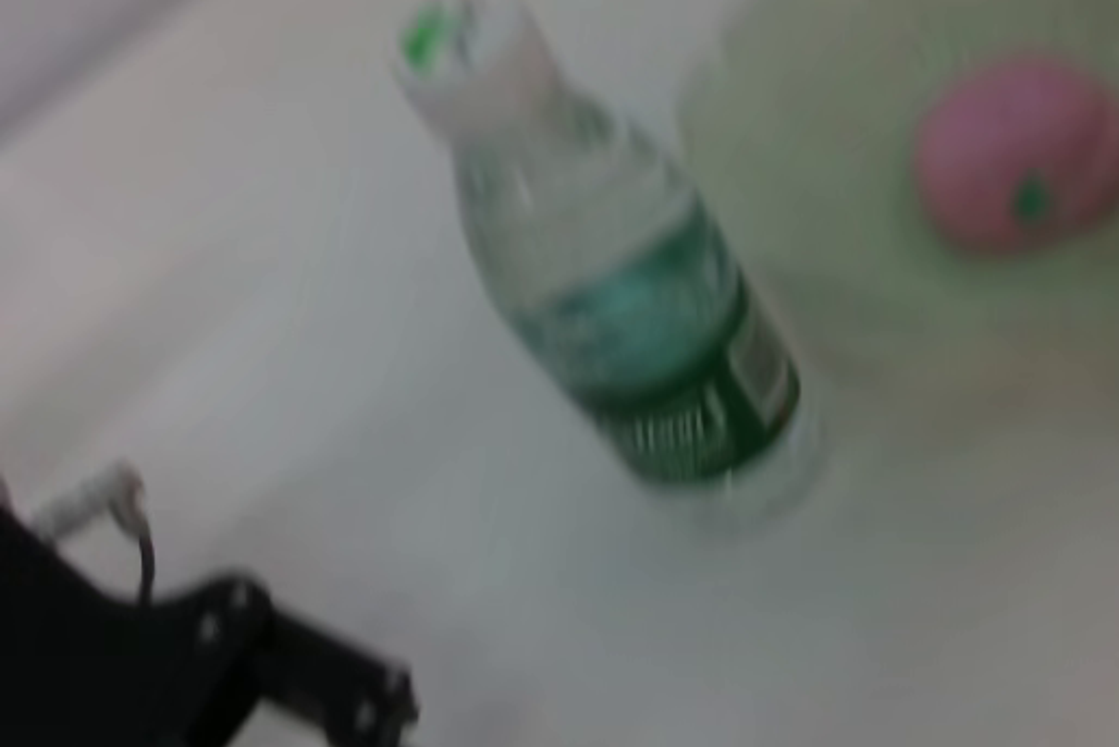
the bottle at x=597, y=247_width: 5 cm
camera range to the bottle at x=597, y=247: 29 cm
